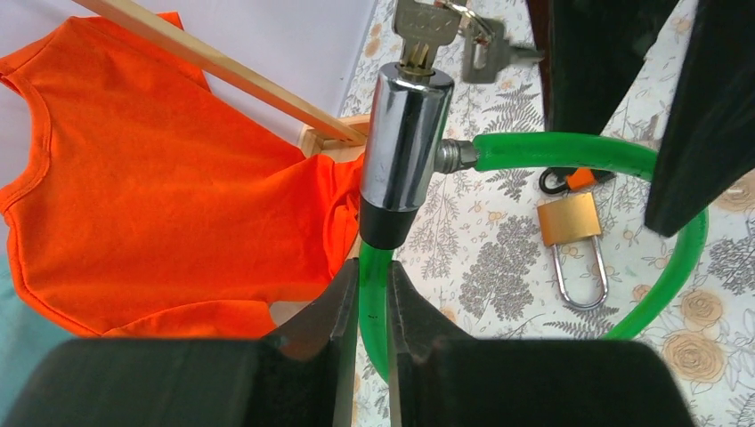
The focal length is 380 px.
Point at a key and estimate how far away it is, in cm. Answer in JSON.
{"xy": [426, 24], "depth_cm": 9.3}
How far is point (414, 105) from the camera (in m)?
0.094
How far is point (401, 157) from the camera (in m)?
0.104
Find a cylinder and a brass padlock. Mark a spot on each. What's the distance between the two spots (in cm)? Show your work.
Cylinder: pixel (412, 98), depth ≈ 9.4 cm
Brass padlock: pixel (570, 222), depth ≈ 38.8 cm
Gap in the image plane ≈ 19.0 cm
Depth gap = 38.8 - 9.4 = 29.4 cm
Total distance = √(gap in the image plane² + depth gap²) = √(19.0² + 29.4²) = 35.0 cm
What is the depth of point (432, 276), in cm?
50.4
